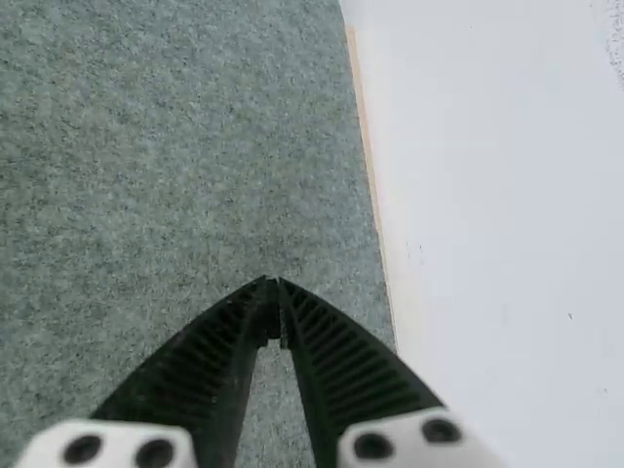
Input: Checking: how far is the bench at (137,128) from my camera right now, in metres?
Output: Looks like 0.304 metres.
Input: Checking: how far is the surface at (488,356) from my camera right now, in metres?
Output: Looks like 0.346 metres.
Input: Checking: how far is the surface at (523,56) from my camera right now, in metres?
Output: Looks like 0.339 metres.
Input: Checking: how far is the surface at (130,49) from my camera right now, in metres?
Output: Looks like 0.310 metres.
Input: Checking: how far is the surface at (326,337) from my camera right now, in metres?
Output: Looks like 0.108 metres.
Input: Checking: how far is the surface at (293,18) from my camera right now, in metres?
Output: Looks like 0.415 metres.
